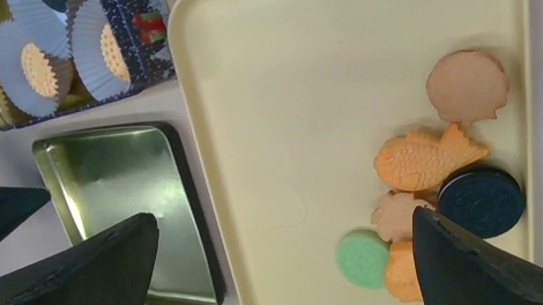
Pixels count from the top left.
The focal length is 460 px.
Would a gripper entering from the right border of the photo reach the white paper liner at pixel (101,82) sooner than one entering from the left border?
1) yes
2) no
2
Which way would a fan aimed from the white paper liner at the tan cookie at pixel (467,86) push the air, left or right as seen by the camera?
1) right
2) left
1
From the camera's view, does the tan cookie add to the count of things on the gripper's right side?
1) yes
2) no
1
